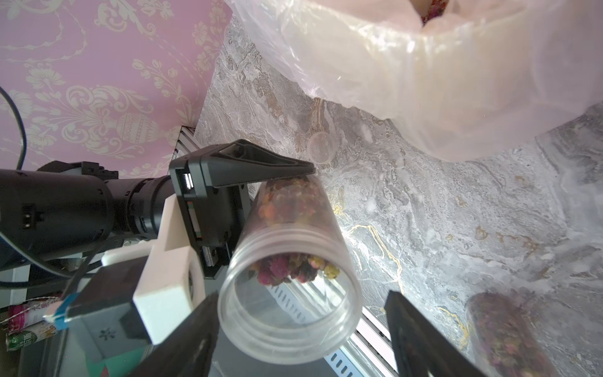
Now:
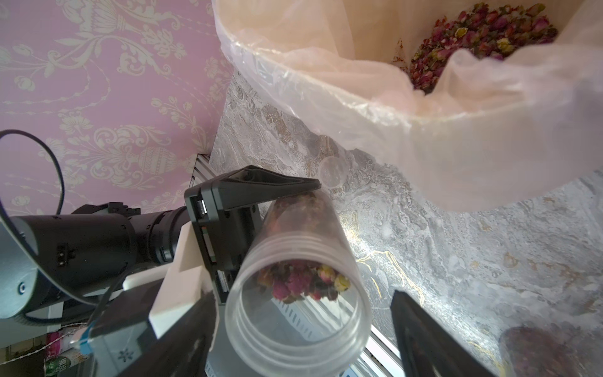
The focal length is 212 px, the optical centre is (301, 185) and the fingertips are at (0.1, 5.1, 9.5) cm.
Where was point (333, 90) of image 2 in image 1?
[339, 14]
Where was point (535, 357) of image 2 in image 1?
[496, 314]
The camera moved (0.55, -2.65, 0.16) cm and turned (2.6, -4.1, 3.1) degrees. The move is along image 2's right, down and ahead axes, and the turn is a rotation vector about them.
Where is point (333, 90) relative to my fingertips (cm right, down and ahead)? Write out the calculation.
In image 1: (339, 14)
Lens distortion: small
With the camera's turn undone = (339, 14) rotated by (-2.6, 4.1, -3.1) degrees = (344, 25)
Shift in y = 25 - 90 = -65 px
Pixels from centre = 25 - 185 = -160 px
Depth = (focal length × move down - pixels from centre × move ahead) / shift = (212 × (-2.65) - (-160) × 0.16) / (-65) = (-561.8 - (-25.6)) / (-65) = -536.2 / (-65) = 8.2 cm
Right of the camera ≈ 1.2 cm
Down from the camera ≈ -3.4 cm
Offset = (right, down, depth) - fingertips = (1.2, -3.4, 8.2) - (0.1, 5.1, 9.5) = (1.1, -8.5, -1.3) cm
Is that point where the fingertips would close? no
